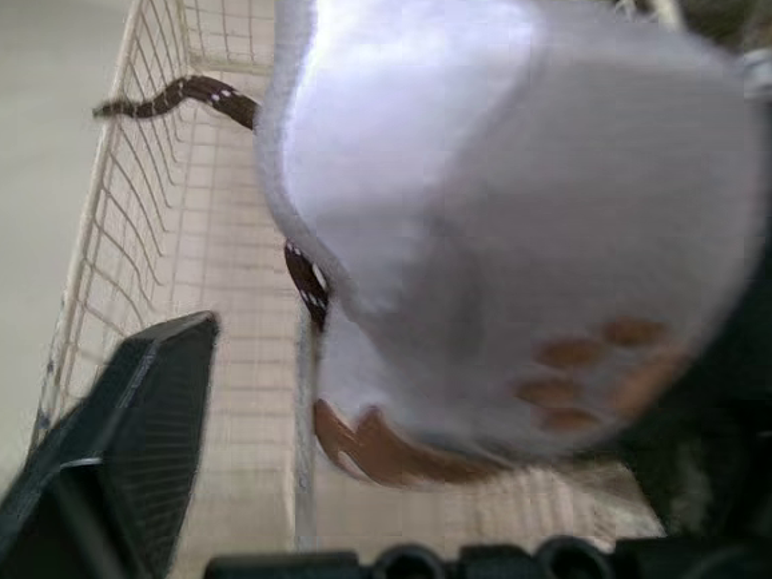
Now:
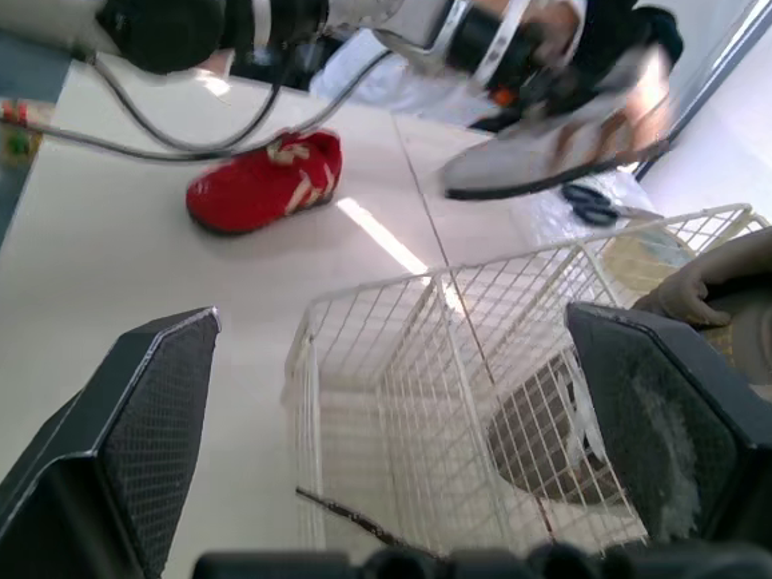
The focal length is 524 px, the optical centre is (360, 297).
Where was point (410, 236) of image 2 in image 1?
out of view
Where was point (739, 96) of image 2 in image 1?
out of view
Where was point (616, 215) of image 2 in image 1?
out of view
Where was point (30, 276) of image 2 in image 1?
out of view
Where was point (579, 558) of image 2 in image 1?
on the gripper
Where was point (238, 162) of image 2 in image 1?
out of view
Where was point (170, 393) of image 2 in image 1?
on the gripper
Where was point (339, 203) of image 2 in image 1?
out of view
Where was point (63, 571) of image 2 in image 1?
on the gripper
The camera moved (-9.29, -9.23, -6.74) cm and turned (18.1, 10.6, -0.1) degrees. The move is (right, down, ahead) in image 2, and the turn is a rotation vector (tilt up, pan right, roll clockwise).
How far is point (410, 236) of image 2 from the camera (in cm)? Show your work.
In image 1: out of view, so can't triangulate
Depth ≈ 54.1 cm
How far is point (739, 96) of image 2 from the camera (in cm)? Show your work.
In image 1: out of view, so can't triangulate
Depth ≈ 89.9 cm
